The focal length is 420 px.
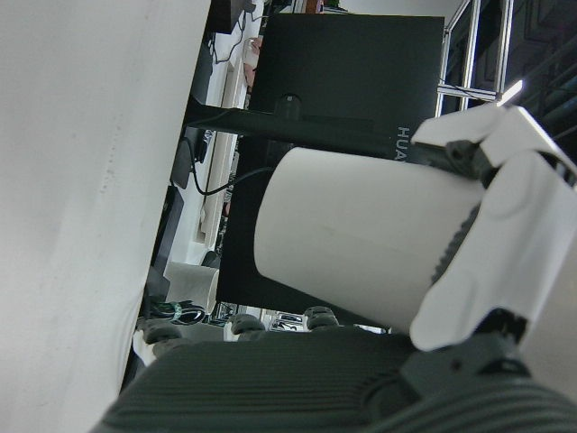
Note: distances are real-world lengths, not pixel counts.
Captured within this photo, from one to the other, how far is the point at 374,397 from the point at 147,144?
0.365m

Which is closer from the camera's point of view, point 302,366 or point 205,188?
point 302,366

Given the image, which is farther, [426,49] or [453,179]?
[426,49]

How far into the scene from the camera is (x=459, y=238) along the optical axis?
102mm

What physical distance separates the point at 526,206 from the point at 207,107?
22.73 inches

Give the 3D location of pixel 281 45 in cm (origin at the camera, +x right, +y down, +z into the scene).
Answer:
(-1.4, -31.1, 74.7)

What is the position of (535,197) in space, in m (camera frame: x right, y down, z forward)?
(0.054, -0.005, 0.092)

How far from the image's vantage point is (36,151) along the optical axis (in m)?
0.246

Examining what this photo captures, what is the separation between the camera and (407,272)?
0.407 ft

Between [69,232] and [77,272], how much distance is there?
1.46 inches

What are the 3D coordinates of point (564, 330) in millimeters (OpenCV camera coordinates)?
(70, 28, 105)

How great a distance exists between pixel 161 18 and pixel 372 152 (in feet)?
1.129

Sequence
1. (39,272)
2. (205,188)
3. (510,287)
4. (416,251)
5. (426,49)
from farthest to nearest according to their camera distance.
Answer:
(205,188)
(426,49)
(39,272)
(416,251)
(510,287)

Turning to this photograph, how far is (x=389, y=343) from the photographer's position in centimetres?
11.0

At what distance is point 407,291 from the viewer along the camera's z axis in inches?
4.96

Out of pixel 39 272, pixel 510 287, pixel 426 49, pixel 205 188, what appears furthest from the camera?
pixel 205 188

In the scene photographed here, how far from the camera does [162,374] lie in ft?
0.322

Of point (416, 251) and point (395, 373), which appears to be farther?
point (416, 251)

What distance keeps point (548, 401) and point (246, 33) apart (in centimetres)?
111.9

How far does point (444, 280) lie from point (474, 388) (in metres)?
0.026

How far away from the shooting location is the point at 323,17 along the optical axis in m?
0.747

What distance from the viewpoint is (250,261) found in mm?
692

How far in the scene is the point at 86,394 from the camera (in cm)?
36.2
